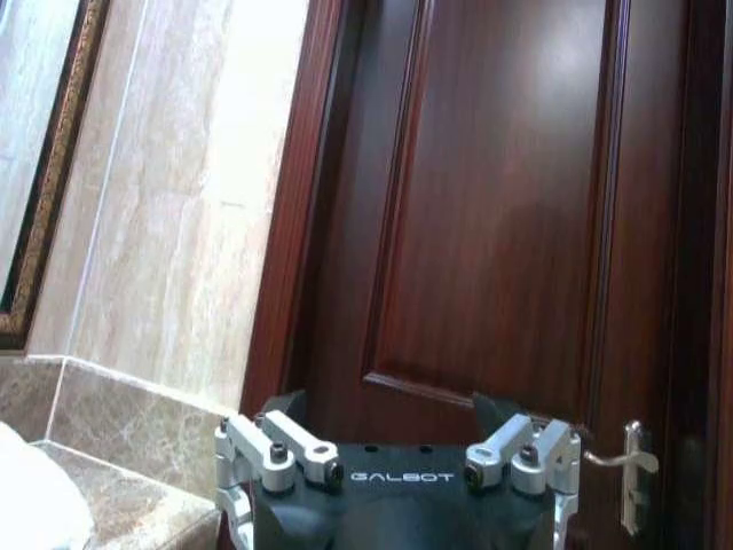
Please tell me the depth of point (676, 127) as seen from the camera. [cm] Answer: 73.5 centimetres
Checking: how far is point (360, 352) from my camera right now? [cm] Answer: 76.8 centimetres
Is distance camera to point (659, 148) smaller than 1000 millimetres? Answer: yes
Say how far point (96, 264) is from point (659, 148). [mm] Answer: 1142 millimetres
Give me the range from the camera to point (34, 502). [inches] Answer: 16.0 inches
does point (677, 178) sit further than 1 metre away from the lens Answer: no
